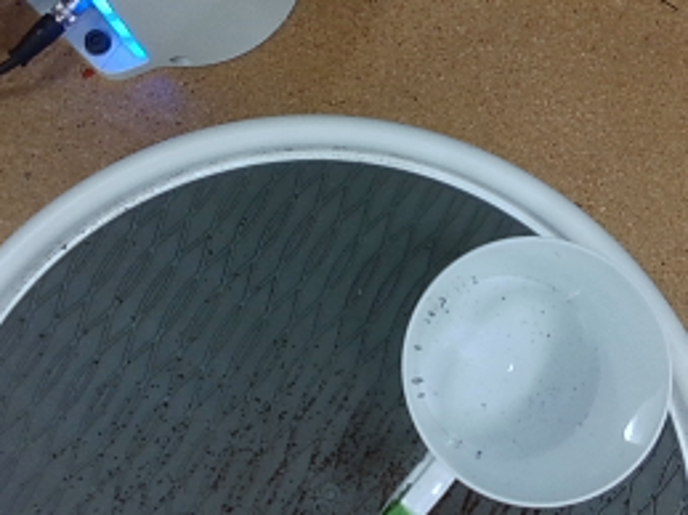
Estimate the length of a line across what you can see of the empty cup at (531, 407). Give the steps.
Physical span ≈ 7.3 cm
Edges: (516, 503), (558, 241)
Apparent span = √((558 - 516)² + (503 - 241)²) = 265 px
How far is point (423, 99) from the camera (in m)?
0.509
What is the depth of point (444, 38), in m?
0.517
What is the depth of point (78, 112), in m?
0.506
